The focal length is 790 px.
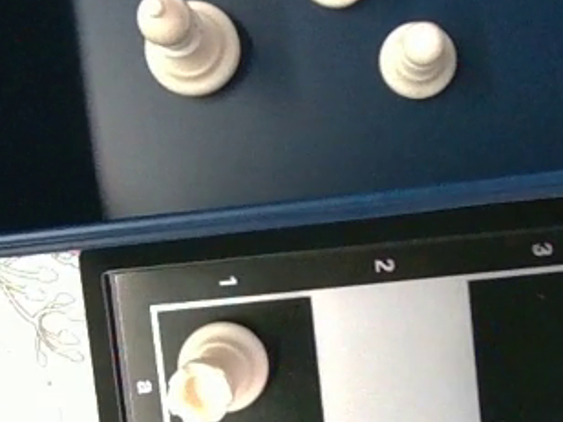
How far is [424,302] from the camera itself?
156 millimetres

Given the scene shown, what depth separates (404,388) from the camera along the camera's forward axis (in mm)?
157

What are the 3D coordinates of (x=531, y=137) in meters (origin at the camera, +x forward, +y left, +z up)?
(0.165, -0.054, 0.016)

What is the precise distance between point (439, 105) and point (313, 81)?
2.8 centimetres

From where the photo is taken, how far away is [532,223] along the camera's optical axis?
0.153 meters

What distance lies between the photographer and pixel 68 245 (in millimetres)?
123

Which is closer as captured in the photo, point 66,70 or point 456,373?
point 456,373

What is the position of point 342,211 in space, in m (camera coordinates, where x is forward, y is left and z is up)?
(0.118, -0.009, 0.000)

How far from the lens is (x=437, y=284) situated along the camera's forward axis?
0.156m

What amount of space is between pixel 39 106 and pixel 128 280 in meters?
0.045

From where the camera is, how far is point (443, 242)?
0.155 meters

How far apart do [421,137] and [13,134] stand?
0.292 ft

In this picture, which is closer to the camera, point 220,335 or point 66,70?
point 220,335

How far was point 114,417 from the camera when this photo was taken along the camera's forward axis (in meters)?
0.164

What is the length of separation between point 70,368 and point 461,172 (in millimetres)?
98

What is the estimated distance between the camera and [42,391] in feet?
0.597

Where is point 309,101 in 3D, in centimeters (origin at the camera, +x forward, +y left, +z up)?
(17.1, -0.7, 2.3)

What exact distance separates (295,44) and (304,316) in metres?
0.058

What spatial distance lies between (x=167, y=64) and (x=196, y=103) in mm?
14

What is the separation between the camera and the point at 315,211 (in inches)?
4.59
